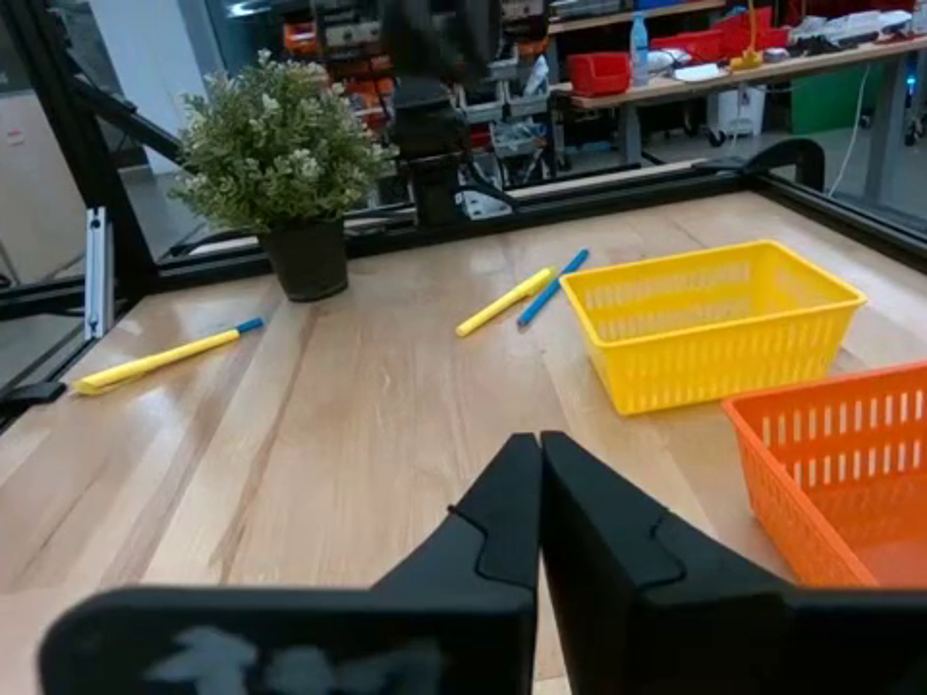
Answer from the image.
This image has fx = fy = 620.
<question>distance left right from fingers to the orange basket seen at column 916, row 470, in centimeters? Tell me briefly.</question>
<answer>Just about 19.5 cm to the right.</answer>
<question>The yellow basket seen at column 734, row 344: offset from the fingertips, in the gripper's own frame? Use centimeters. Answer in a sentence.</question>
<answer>Go 13.1 cm to the right, 6.1 cm down and 22.4 cm forward.</answer>
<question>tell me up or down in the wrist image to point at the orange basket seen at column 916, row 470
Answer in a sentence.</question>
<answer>Move the hand down.</answer>
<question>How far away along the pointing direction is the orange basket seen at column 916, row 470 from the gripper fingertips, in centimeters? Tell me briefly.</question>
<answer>15.4 cm.</answer>
